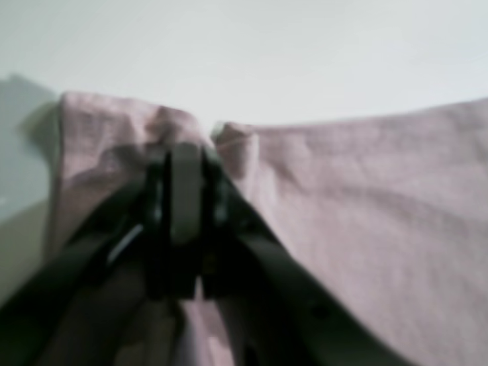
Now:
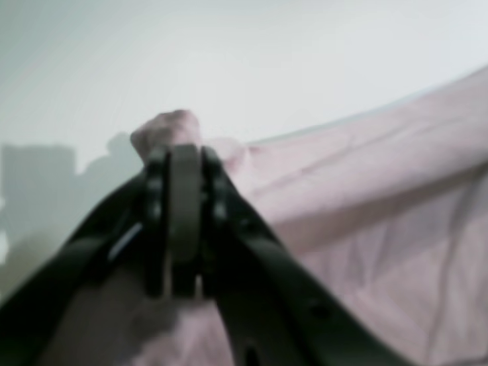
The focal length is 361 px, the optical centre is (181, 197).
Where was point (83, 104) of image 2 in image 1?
out of view
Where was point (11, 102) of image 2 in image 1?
out of view
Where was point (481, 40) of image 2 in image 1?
out of view
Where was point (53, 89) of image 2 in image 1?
out of view
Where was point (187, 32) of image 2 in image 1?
out of view
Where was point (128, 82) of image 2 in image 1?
out of view
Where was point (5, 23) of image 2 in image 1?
out of view
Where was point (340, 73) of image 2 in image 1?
out of view
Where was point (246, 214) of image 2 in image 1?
on the gripper
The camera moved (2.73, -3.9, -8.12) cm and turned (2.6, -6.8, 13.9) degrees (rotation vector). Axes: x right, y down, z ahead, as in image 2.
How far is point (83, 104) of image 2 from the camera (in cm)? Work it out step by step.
In image 1: out of view, so can't triangulate
Depth ≈ 23.7 cm
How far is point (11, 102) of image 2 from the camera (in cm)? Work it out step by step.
In image 1: out of view, so can't triangulate
Depth ≈ 24.0 cm
